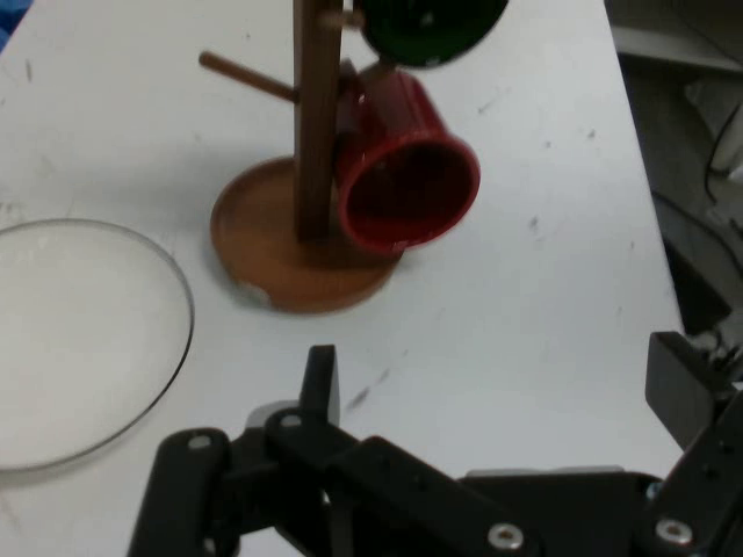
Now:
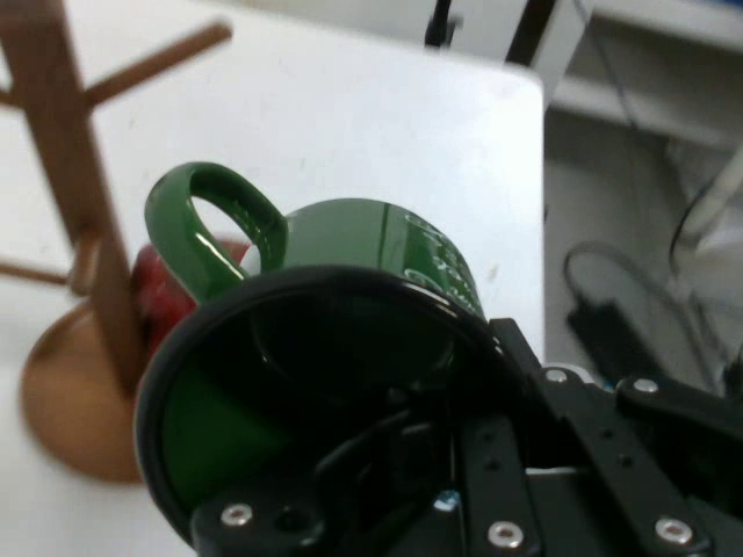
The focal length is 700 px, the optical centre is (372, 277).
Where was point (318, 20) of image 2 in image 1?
out of view
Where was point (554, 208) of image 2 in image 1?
hidden
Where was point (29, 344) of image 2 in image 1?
[205, 212]
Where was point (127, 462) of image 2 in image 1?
[316, 287]
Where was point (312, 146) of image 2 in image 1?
hidden
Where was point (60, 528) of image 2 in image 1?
[267, 346]
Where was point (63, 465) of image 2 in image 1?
[257, 300]
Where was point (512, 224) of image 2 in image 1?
[599, 98]
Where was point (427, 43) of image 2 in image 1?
out of view
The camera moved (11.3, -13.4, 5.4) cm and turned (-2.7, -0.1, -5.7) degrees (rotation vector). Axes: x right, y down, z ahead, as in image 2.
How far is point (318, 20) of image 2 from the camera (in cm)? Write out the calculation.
Match in image 1: out of view, so can't triangulate
Depth ≈ 120.8 cm
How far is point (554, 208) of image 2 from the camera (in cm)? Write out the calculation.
Match in image 1: hidden, so can't triangulate
Depth ≈ 141.1 cm
